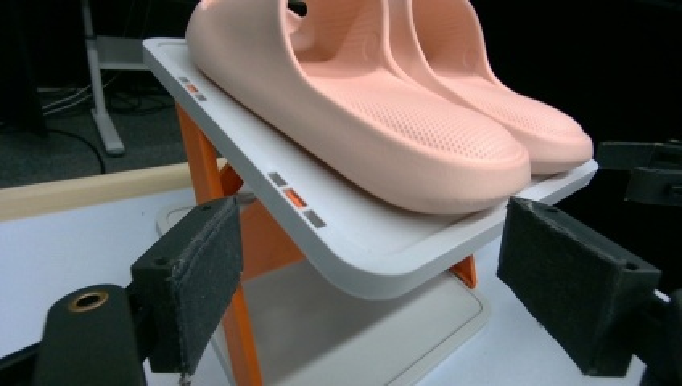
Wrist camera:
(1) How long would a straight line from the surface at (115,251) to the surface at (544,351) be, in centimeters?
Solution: The distance is about 39.9 cm.
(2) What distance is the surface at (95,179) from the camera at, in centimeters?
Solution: I'd estimate 39.9 cm.
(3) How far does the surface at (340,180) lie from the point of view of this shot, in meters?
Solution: It's 0.157 m away.
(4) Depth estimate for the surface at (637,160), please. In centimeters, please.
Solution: Roughly 29.6 cm.
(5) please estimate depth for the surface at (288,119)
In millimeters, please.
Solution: I'd estimate 162 mm.
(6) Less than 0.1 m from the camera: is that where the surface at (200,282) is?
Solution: Yes
